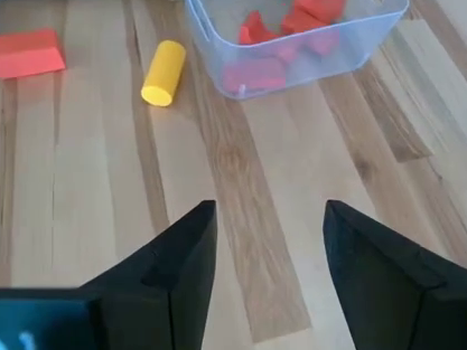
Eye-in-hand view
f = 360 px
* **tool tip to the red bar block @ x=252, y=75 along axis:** 24.2 centimeters
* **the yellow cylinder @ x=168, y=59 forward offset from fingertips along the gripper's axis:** 26.4 centimeters
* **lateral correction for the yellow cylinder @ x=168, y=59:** left: 7.6 centimeters
